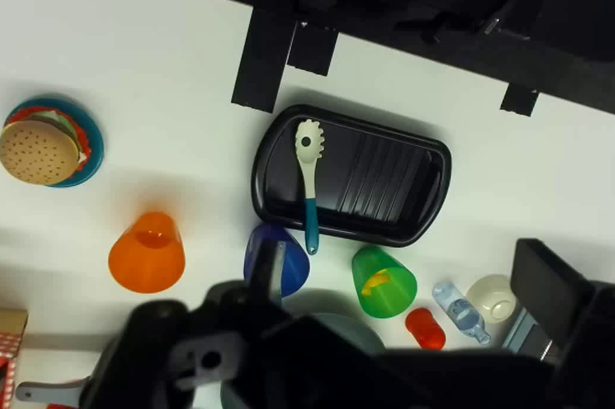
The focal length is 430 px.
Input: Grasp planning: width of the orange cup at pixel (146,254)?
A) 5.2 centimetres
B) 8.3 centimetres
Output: B)
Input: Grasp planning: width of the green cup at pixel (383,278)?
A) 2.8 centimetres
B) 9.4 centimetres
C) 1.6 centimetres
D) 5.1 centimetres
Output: B)
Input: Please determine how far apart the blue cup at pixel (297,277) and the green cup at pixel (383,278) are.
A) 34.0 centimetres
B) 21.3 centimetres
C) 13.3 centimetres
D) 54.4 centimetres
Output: C)
